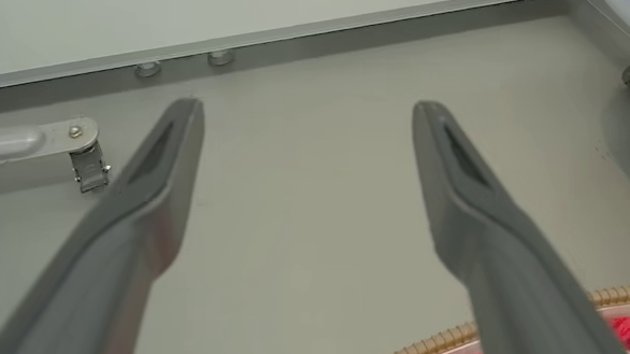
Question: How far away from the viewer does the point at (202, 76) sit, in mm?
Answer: 695 mm

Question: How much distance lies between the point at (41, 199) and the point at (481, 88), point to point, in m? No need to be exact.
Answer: 0.54 m

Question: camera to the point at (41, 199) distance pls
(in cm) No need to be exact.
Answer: 57 cm

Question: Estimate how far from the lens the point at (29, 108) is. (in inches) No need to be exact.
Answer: 26 in

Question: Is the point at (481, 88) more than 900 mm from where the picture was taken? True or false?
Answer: False

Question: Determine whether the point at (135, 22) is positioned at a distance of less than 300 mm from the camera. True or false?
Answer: False

